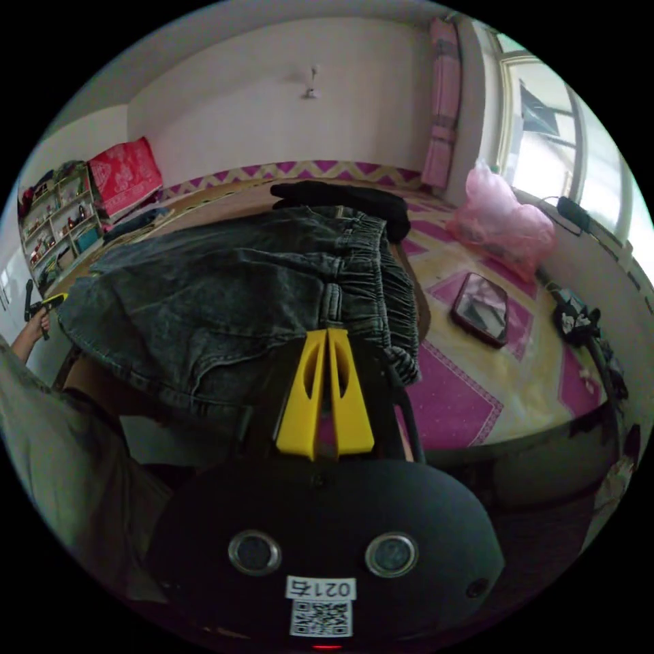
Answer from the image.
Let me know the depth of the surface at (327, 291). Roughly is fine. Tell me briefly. It's about 24 cm away.
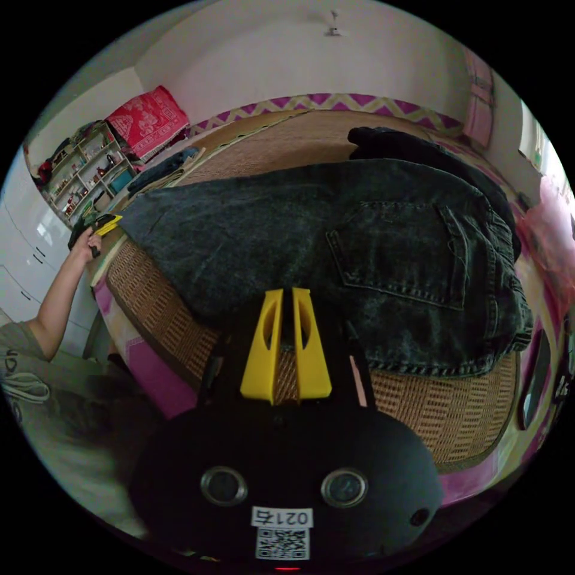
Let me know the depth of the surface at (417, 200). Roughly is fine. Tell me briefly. It's about 19 cm away.
